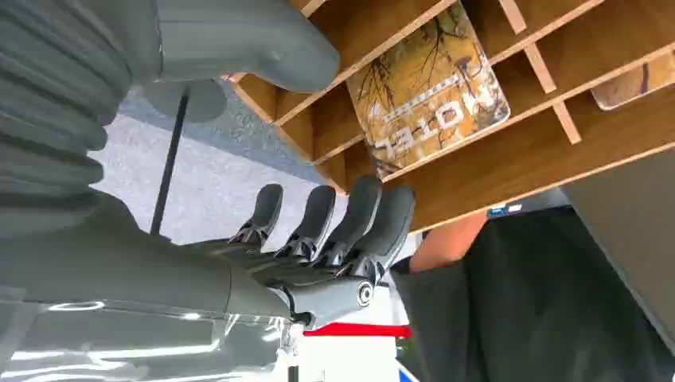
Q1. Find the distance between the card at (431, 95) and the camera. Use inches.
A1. Around 4.7 inches.

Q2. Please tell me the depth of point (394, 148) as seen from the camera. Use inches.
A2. That's 5.0 inches.

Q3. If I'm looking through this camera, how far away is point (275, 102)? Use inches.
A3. Its depth is about 5.8 inches.

